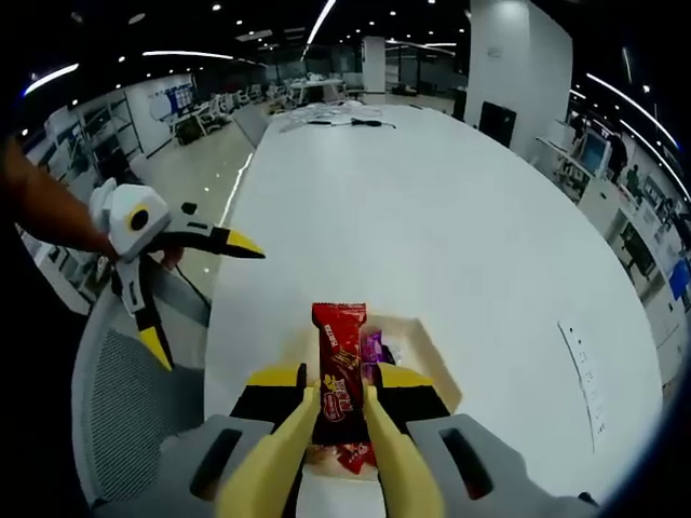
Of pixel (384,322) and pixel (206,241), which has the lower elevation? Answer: pixel (384,322)
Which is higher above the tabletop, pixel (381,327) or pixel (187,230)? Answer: pixel (187,230)
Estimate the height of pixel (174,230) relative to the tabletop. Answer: 155 mm
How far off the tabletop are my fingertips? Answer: 147 mm
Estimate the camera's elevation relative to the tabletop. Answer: 280 mm
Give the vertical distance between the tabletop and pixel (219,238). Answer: 129 mm
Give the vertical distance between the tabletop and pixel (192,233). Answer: 144 mm
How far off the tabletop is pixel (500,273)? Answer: 0 mm
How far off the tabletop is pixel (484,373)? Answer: 0 mm
